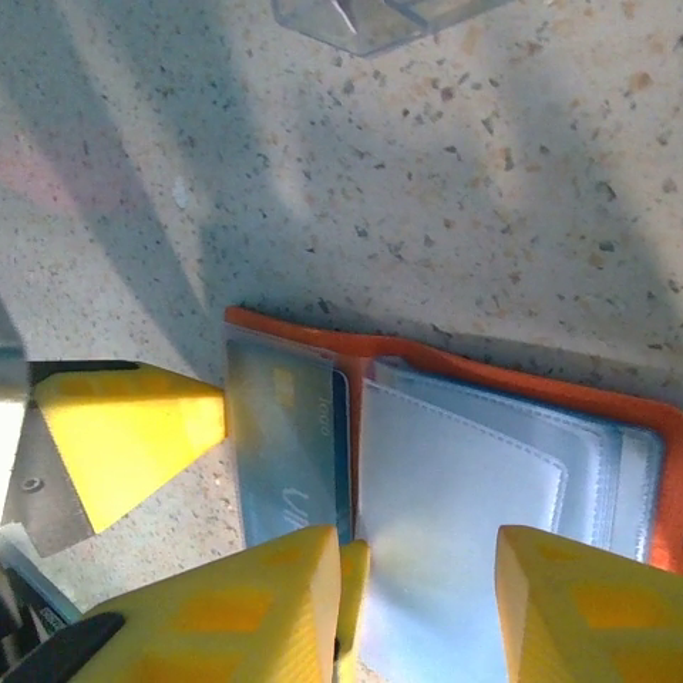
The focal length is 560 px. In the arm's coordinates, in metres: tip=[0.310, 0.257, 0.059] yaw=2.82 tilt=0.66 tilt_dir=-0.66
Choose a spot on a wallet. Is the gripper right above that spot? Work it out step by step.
Wallet: at (461, 448)
Going straight down, the gripper lands at: (518, 467)
Offset right in the image ~ -0.014 m
Offset up in the image ~ 0.001 m
Image right, in the arm's axes = (cos(yaw), sin(yaw)) = (cos(2.82), sin(2.82)) = (-0.949, 0.316)
Image up, in the arm's axes = (-sin(yaw), cos(yaw)) = (-0.316, -0.949)
Move = offset right * image right + offset up * image up = -0.014 * (-0.949, 0.316) + 0.001 * (-0.316, -0.949) = (0.013, -0.005) m
New position = tip + move = (0.310, 0.257) + (0.013, -0.005) = (0.323, 0.252) m
Distance to move = sqrt(0.013**2 + (-0.005)**2) = 0.014 m
Lined up (within 0.02 m)? 0.014 < 0.02, so yes
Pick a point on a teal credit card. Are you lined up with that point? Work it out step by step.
Teal credit card: at (288, 404)
Going straight down, the gripper lands at: (518, 467)
Offset right in the image ~ -0.075 m
Offset up in the image ~ -0.001 m
Image right, in the arm's axes = (cos(yaw), sin(yaw)) = (cos(2.82), sin(2.82)) = (-0.949, 0.316)
Image up, in the arm's axes = (-sin(yaw), cos(yaw)) = (-0.316, -0.949)
Move = offset right * image right + offset up * image up = -0.075 * (-0.949, 0.316) + (-0.001) * (-0.316, -0.949) = (0.071, -0.023) m
New position = tip + move = (0.310, 0.257) + (0.071, -0.023) = (0.381, 0.234) m
Distance to move = sqrt(0.071**2 + (-0.023)**2) = 0.075 m
Lined up (within 0.02 m)? 0.075 >= 0.02, so no
